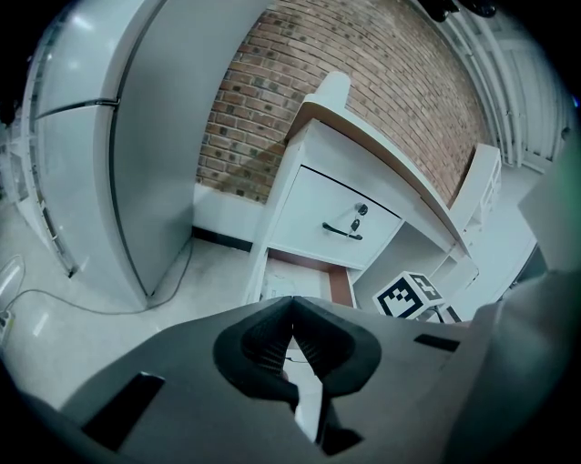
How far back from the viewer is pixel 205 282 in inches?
25.79

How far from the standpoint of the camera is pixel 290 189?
0.829ft

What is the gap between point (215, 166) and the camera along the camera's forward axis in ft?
2.27

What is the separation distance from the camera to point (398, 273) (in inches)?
29.24

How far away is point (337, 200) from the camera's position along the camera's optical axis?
0.893 ft

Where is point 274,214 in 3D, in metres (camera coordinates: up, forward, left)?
(0.036, 0.275, 0.032)

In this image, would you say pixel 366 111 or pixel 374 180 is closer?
pixel 374 180

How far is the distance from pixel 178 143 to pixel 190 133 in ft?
0.32

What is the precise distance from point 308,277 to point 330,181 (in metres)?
0.38

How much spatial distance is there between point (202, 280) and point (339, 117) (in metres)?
0.85

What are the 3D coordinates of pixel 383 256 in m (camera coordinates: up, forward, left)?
(-0.180, 0.893, -0.688)

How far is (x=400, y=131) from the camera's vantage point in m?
0.67

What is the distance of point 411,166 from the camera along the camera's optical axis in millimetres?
185

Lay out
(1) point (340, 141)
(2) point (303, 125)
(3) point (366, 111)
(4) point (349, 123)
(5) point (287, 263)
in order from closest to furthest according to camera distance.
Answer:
(4) point (349, 123)
(1) point (340, 141)
(2) point (303, 125)
(5) point (287, 263)
(3) point (366, 111)

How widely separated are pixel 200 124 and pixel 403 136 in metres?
1.25

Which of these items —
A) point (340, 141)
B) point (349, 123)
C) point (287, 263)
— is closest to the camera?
point (349, 123)

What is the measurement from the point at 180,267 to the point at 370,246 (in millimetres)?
892

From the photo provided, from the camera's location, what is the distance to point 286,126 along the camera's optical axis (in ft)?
2.08

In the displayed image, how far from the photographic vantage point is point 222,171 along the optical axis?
0.71 meters

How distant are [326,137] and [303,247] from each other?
0.776 feet

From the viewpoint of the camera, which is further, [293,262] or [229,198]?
[229,198]

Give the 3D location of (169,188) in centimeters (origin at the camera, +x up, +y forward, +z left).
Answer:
(17.6, 44.5, 49.5)

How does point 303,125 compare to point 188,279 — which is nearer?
point 303,125
